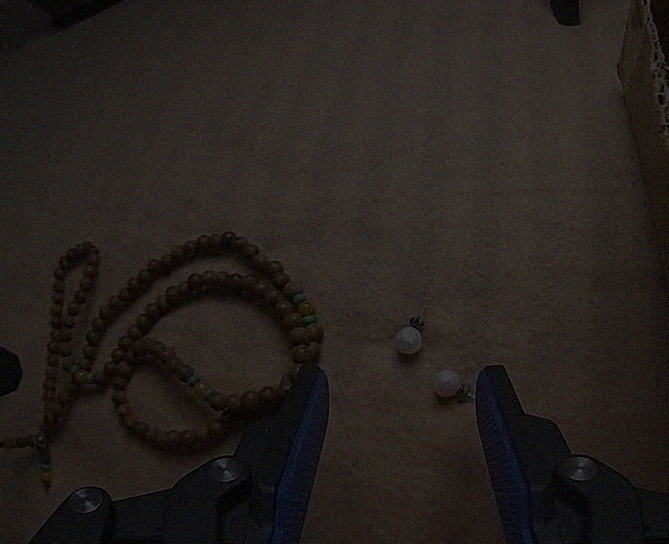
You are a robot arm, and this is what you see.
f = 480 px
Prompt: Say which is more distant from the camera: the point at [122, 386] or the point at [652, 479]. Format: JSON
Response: {"result": "point at [122, 386]"}

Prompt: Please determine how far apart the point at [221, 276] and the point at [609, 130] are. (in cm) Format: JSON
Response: {"result_cm": 16.3}

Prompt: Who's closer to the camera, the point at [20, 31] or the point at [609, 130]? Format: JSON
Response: {"result": "point at [609, 130]"}

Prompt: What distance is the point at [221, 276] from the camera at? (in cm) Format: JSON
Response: {"result_cm": 18.3}

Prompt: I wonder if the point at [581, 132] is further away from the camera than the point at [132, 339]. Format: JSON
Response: {"result": false}

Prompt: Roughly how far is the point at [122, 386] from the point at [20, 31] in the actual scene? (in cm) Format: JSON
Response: {"result_cm": 45.9}

